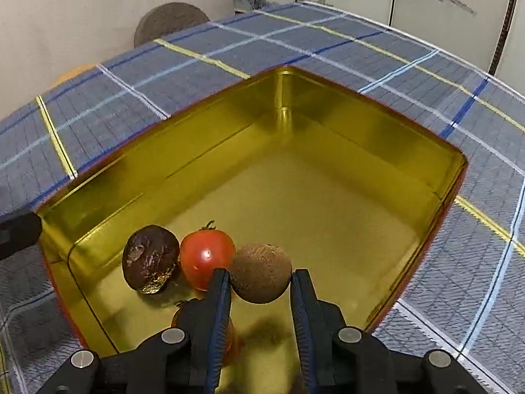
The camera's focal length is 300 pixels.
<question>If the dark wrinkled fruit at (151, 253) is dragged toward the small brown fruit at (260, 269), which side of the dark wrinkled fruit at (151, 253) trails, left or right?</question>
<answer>left</answer>
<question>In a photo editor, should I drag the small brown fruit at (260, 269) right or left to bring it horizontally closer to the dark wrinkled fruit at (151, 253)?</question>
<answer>left</answer>
